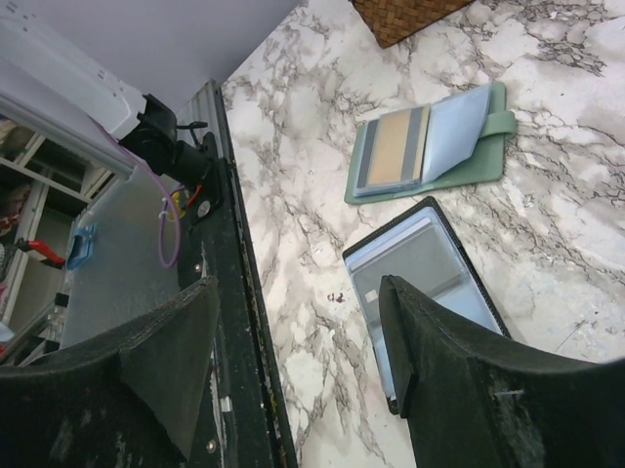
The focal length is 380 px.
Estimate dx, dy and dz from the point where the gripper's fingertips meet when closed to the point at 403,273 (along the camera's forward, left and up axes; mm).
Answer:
(172, -80, -11)

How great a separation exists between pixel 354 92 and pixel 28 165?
2.63 metres

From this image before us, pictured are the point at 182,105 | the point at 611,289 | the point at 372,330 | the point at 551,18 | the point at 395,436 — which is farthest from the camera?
the point at 182,105

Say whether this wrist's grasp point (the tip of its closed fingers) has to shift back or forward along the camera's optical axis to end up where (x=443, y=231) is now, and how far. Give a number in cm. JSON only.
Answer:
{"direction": "forward", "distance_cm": 16.6}

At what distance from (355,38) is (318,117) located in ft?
0.43

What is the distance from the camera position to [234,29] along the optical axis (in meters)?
0.76

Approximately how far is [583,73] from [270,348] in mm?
379

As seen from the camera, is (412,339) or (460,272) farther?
(460,272)

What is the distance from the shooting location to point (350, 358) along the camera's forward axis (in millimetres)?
339

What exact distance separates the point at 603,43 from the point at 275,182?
367 millimetres

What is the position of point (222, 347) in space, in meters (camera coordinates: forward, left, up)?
(0.454, 0.111, -0.132)

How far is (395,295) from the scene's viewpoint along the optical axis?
132 mm

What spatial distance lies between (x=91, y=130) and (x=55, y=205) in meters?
2.19

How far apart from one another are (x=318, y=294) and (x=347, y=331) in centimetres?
5.4

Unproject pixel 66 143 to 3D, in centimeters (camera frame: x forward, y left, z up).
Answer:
(81.7, 53.7, 20.1)

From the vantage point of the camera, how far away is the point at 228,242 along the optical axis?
53.3cm

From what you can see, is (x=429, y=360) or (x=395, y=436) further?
(x=395, y=436)

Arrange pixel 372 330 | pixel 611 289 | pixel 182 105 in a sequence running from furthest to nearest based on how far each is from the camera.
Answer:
1. pixel 182 105
2. pixel 372 330
3. pixel 611 289

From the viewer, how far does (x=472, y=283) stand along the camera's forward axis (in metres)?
0.29

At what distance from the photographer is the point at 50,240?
2.45 meters

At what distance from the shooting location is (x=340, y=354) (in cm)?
34.7

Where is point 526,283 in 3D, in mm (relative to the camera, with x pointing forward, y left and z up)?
(273, -151, -33)

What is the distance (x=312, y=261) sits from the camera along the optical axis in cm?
41.6

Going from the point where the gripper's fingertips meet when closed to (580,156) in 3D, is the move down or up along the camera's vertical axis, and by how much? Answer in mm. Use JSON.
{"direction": "up", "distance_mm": 80}

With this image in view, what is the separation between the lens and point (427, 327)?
9.6 cm

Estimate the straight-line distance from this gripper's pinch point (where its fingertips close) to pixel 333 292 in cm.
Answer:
23.6

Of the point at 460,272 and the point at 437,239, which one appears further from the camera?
the point at 437,239
